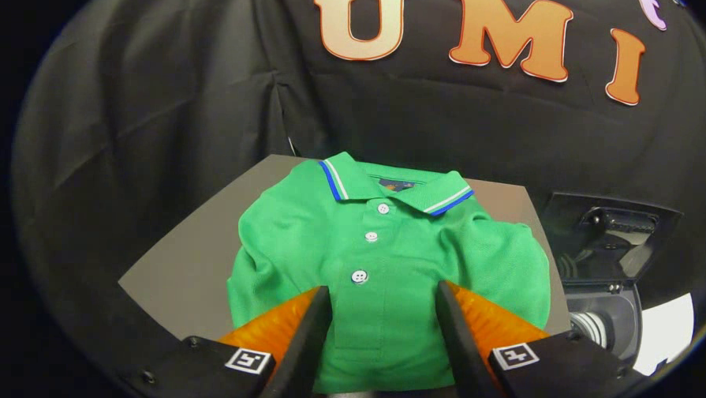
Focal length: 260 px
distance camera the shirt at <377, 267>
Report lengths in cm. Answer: 16.1
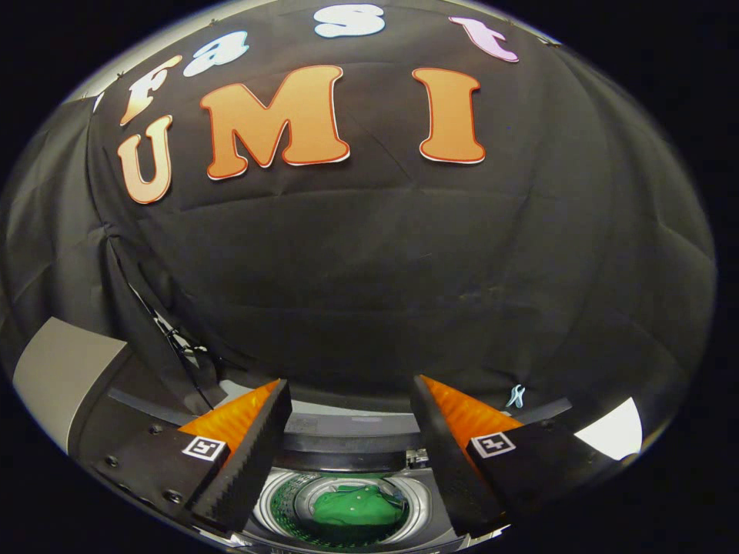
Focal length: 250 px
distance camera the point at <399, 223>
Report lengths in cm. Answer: 60.6
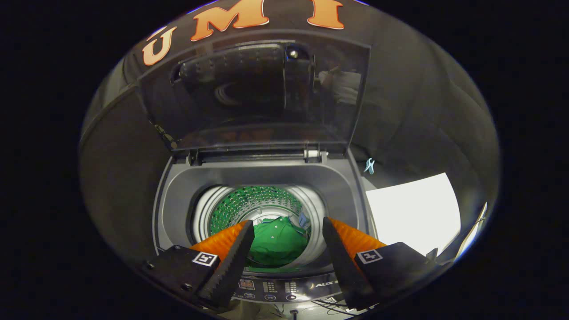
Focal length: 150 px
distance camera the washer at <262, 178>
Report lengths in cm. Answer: 28.0
